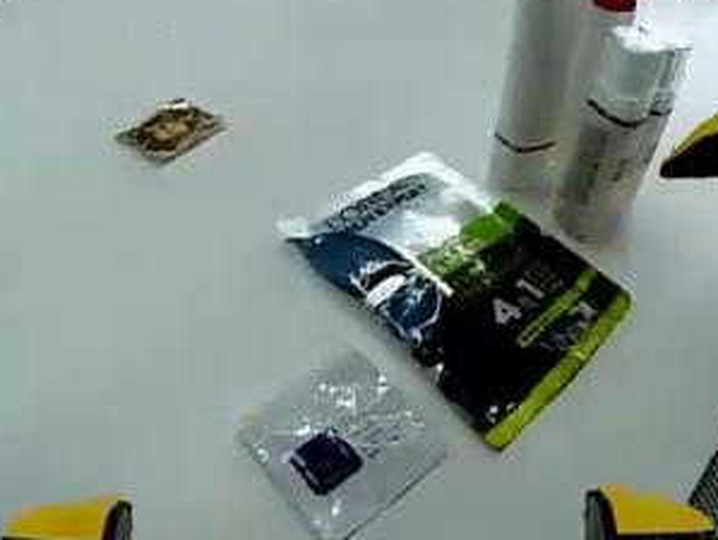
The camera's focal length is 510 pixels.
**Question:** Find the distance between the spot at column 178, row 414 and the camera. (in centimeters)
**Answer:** 20.4 cm

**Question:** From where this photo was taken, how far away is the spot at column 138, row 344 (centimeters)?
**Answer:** 22.5 cm

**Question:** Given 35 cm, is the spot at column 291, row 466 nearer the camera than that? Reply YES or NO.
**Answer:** YES

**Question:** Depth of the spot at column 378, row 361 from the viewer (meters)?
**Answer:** 0.225 m

